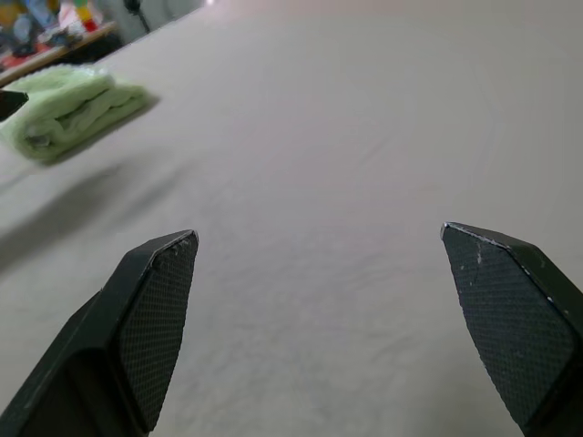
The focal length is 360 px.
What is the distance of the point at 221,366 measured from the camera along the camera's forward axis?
16.7cm

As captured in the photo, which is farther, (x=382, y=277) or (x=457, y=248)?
(x=382, y=277)

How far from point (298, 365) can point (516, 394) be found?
10.1cm

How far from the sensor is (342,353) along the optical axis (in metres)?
0.157

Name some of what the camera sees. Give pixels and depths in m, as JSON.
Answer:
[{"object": "towel", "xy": [64, 108], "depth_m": 0.408}]

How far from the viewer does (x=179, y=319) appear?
8.7 centimetres

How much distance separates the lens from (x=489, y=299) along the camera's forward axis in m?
0.080

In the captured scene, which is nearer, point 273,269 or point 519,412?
point 519,412

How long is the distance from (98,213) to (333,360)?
239mm

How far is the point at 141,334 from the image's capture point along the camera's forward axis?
2.59 inches

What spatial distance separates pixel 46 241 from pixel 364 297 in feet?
0.861

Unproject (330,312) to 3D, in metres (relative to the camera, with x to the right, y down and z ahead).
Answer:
(0.020, 0.046, 0.174)

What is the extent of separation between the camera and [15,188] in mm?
395

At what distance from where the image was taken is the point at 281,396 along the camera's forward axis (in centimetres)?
15.0

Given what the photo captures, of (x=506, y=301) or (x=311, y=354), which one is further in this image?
(x=311, y=354)

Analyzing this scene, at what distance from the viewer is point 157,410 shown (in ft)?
0.234

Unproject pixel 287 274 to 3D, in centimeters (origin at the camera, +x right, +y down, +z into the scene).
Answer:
(0.0, 3.1, 19.8)
